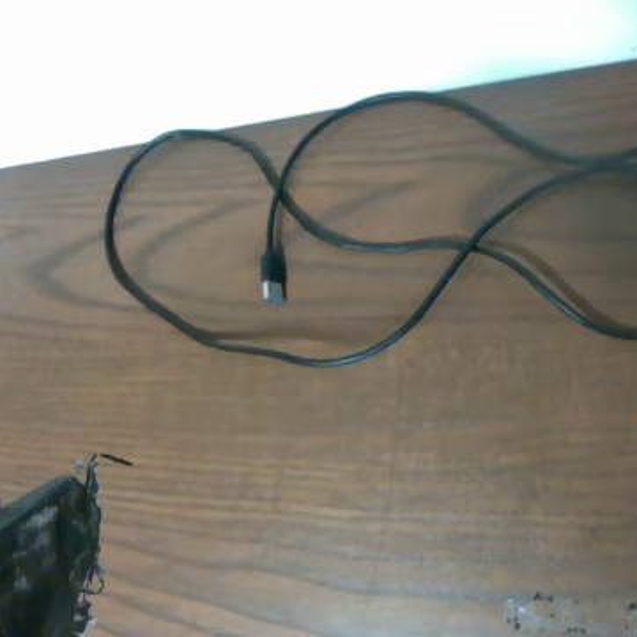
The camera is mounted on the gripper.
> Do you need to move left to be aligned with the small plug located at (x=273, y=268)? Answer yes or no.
Yes
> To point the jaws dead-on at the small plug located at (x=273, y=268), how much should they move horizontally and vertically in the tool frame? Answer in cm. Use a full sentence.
To center the small plug located at (x=273, y=268) on the tool axis, the gripper moves 5.8 centimetres left and 5.4 centimetres down.
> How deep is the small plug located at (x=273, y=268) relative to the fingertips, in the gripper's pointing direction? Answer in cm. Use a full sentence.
Ignoring sideways offset, the small plug located at (x=273, y=268) is ahead of the fingertips along the approach axis by 27.5 centimetres.
